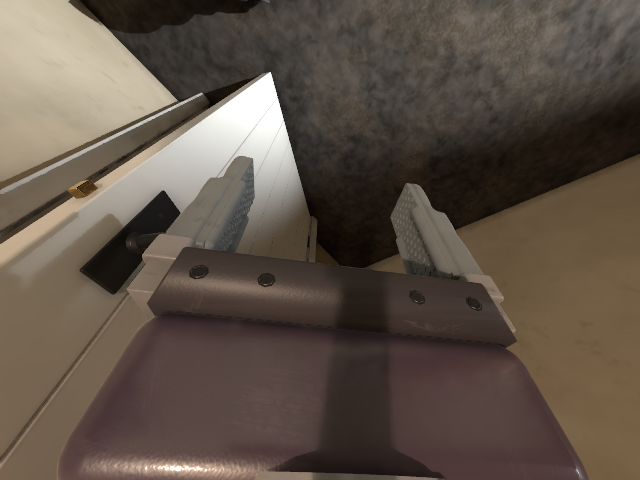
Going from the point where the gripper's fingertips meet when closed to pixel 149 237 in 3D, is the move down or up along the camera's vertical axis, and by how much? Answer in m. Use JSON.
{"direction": "down", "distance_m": 0.030}

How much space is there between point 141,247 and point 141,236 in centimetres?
1.3

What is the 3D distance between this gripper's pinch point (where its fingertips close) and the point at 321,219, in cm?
137.6

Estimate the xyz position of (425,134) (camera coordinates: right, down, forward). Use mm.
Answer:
(529, -529, 1145)

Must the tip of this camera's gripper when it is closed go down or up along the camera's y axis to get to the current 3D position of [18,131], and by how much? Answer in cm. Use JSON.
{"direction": "up", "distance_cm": 22.9}

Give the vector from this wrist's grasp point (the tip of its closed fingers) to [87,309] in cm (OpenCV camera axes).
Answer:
(-23.2, 10.1, 7.3)

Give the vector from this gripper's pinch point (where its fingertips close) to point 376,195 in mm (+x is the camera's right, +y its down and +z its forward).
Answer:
(338, -238, 1238)

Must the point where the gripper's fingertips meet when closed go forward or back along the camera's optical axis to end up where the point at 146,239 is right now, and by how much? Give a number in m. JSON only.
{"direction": "forward", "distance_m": 0.115}

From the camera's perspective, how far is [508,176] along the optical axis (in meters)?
1.283

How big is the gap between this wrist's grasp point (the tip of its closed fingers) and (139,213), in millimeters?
268

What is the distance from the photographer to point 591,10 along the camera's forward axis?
840 mm

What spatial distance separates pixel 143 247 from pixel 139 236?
14 millimetres

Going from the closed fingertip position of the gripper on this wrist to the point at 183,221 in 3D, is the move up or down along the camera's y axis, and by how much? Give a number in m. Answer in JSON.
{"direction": "down", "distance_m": 0.026}

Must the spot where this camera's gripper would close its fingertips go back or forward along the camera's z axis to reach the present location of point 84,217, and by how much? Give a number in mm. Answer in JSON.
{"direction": "forward", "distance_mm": 80}

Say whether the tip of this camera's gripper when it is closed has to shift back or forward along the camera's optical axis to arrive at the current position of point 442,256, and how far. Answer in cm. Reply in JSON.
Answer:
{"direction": "back", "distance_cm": 5.2}

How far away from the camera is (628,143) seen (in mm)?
1148

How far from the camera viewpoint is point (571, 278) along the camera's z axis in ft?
3.400

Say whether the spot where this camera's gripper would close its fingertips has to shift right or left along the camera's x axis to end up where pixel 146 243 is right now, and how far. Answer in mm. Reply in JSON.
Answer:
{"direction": "left", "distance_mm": 207}

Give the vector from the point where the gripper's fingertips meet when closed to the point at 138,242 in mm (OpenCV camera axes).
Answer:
(-216, 36, 116)

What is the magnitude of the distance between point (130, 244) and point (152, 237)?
0.027 metres
